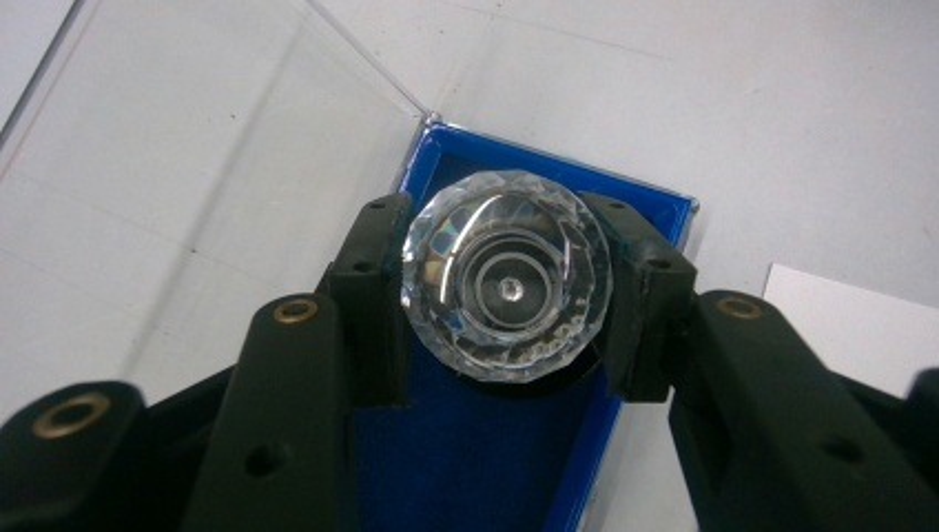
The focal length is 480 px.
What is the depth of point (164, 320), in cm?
17.1
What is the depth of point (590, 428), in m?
0.13
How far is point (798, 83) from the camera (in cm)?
14.9
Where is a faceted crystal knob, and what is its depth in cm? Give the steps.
Position in the image: (506, 284)
Endpoints: (506, 174), (506, 382)
Apparent span = 382 − 174 = 208 px
Real span ≈ 4.3 cm
Depth = focal length × real span / apparent span = 480 × 4.3 / 208 = 9.9 cm
